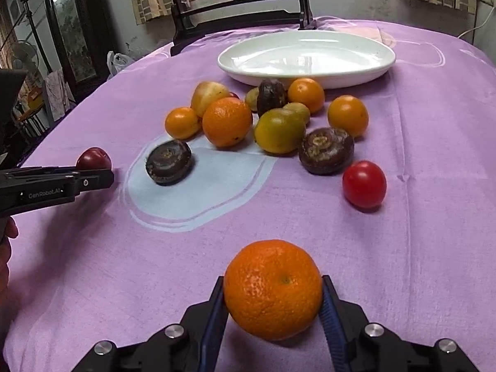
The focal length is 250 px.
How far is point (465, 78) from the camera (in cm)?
26.3
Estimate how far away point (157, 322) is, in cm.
12.8
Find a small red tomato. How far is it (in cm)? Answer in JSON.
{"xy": [364, 181], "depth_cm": 14.7}
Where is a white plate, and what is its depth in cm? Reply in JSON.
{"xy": [335, 58], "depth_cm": 32.6}
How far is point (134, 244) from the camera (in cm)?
16.6
